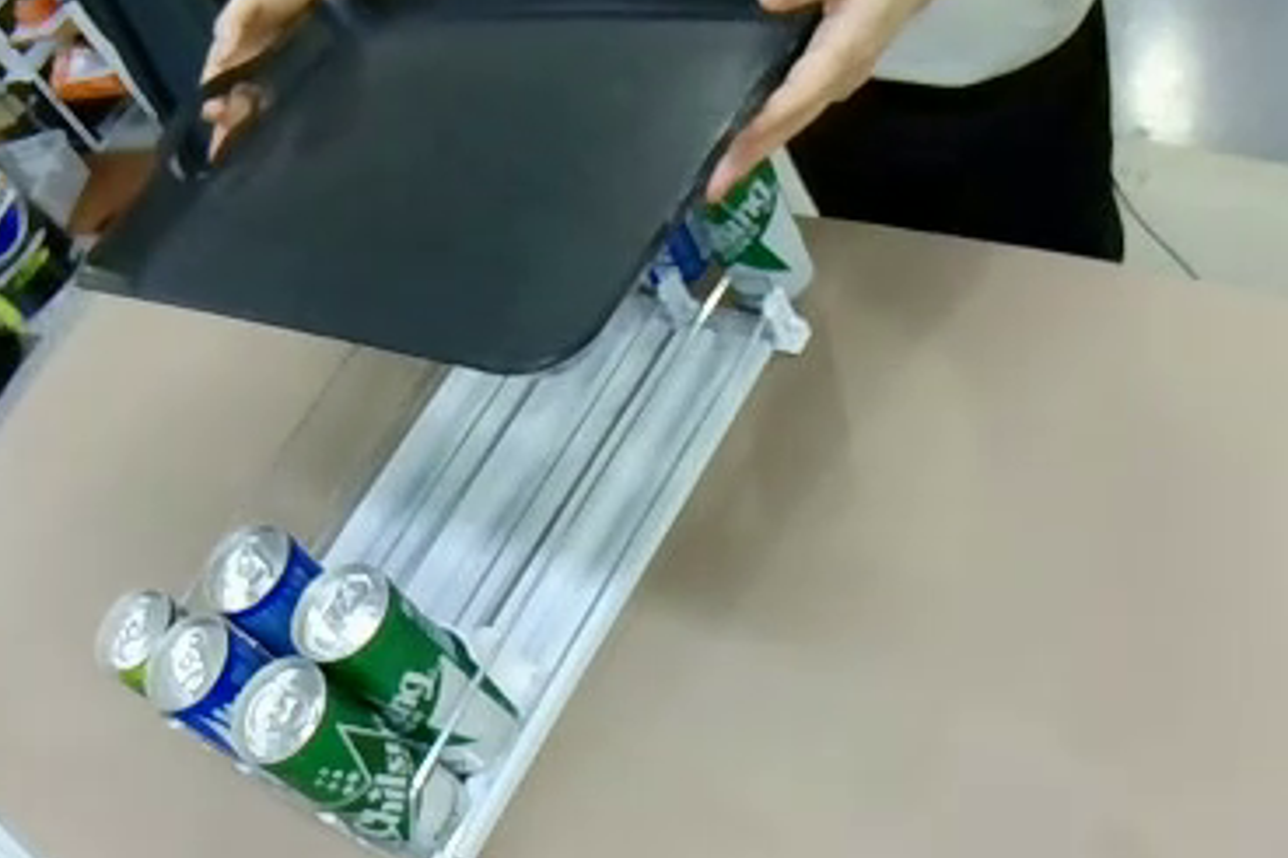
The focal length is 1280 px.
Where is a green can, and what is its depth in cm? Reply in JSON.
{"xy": [316, 740], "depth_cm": 53.8}
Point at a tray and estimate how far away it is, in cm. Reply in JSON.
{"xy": [463, 166], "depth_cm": 62.3}
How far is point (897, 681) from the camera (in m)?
0.606
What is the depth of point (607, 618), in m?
0.683
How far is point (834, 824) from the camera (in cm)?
58.0
